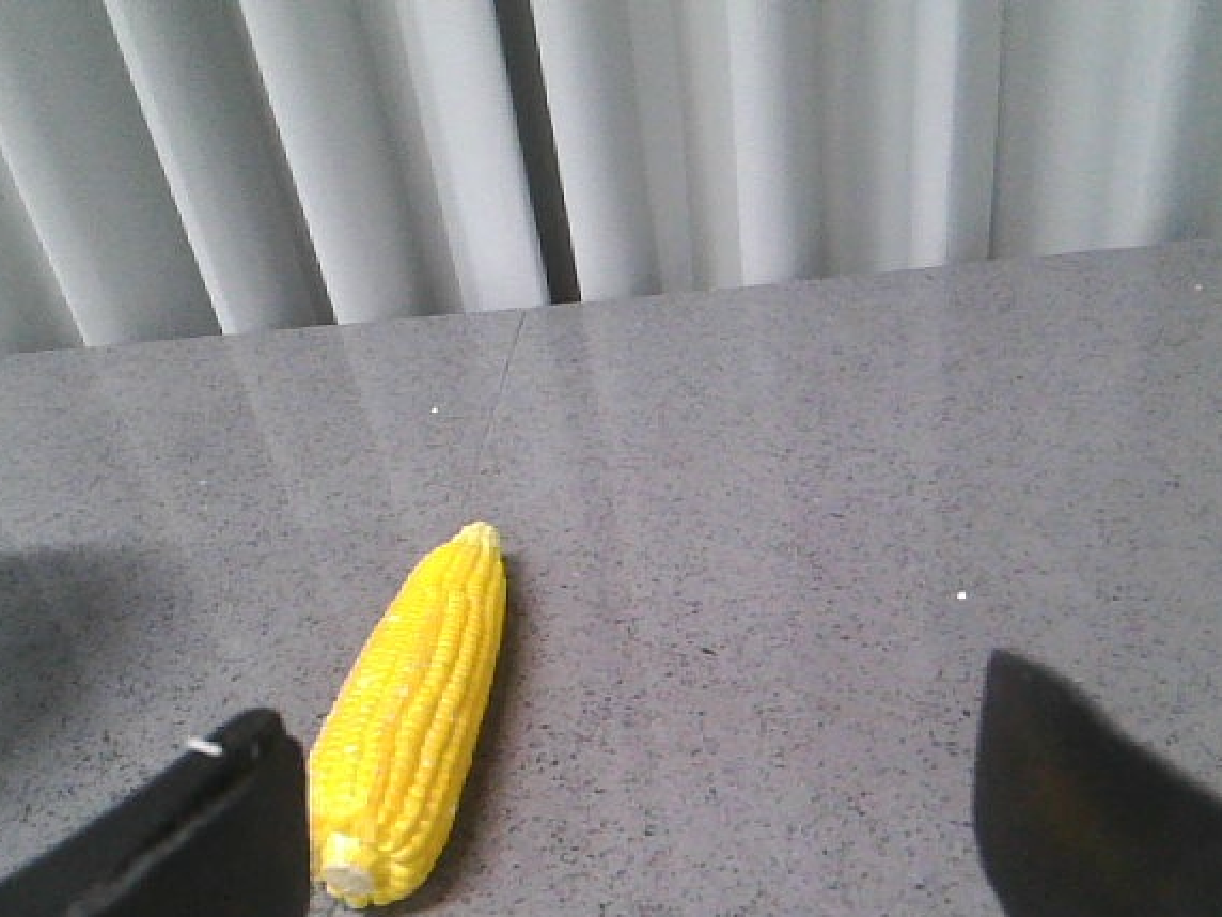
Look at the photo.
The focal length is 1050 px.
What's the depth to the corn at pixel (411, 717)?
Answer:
34.8 centimeters
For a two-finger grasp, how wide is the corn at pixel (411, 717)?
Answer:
5.0 centimeters
